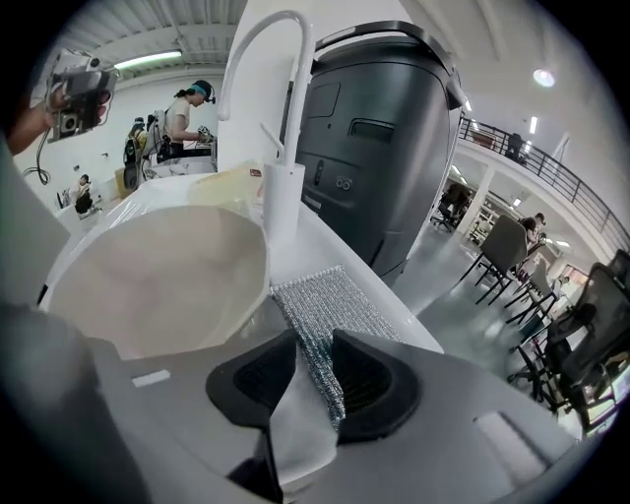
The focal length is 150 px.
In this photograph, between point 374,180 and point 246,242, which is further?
point 374,180

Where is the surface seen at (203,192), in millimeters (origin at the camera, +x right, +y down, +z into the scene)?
(-284, -164, 311)

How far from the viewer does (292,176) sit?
17.0 cm

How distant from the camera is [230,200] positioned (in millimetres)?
353

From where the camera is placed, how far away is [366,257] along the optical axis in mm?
456

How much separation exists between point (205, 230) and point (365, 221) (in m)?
0.389

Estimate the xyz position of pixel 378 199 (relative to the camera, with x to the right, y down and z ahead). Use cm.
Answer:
(16.8, -15.0, 35.9)

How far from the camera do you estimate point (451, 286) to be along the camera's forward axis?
1149 mm

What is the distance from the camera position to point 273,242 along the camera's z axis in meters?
0.218

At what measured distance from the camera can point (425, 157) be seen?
11.34 inches

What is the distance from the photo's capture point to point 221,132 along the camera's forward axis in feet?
1.311

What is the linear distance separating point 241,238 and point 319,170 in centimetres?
37.8

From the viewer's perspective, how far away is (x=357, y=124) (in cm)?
31.1

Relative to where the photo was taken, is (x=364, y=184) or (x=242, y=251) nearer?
(x=242, y=251)

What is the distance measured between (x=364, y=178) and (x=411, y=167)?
124 mm

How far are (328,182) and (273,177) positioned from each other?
12.76 inches
